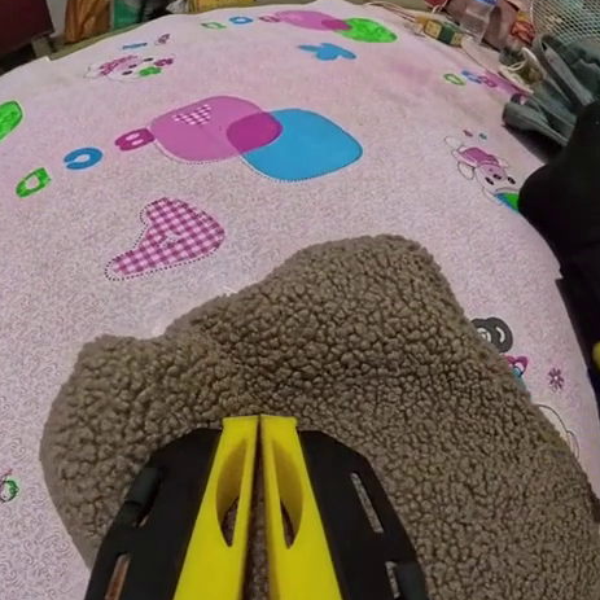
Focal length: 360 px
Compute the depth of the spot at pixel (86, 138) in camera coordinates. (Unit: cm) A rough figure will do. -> 36cm
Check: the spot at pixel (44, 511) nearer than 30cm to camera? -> Yep
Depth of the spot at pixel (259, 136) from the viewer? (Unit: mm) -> 380mm
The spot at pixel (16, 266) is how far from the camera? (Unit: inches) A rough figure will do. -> 10in
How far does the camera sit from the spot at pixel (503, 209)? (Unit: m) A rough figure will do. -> 0.40m
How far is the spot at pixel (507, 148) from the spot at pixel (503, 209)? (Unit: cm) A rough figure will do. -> 16cm
